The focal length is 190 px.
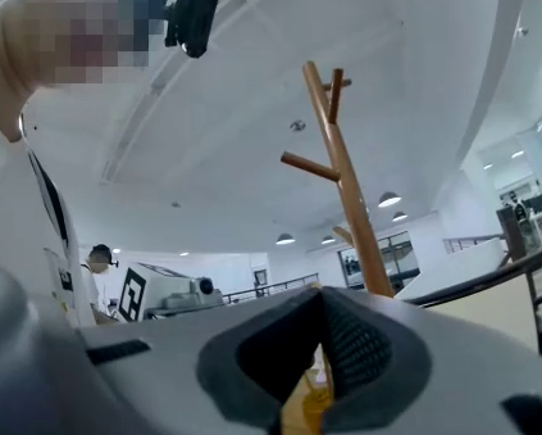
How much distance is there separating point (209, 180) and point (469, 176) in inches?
202.98

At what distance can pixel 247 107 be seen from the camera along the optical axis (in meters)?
2.636

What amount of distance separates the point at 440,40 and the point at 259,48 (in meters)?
1.921

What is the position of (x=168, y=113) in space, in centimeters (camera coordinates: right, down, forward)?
(-158.5, -144.7, 257.9)

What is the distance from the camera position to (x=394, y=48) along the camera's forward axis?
1578mm

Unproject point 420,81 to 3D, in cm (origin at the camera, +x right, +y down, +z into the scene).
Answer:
(192.6, -181.6, 166.7)

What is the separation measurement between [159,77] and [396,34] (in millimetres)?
3010

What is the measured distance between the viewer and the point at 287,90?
2373 mm

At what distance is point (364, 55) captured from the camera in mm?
1765

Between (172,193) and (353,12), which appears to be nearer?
(353,12)

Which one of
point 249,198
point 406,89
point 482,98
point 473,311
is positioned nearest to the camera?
point 473,311

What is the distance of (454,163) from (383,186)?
3056mm

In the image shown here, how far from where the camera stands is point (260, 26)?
1.511m

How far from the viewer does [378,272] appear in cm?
22.7

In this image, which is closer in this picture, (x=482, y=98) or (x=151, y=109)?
(x=482, y=98)

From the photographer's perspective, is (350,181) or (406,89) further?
(406,89)

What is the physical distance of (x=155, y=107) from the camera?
2398 millimetres

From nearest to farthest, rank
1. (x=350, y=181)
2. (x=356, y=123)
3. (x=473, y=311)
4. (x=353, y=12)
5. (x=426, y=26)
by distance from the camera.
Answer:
1. (x=350, y=181)
2. (x=473, y=311)
3. (x=426, y=26)
4. (x=353, y=12)
5. (x=356, y=123)

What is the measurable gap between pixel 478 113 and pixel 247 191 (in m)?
4.706

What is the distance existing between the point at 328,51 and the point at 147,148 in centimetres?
331.1

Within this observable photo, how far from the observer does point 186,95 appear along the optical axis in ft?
7.675

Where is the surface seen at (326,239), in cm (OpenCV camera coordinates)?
(200.6, 84.5, 699.7)

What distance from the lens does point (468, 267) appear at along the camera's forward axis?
1483mm
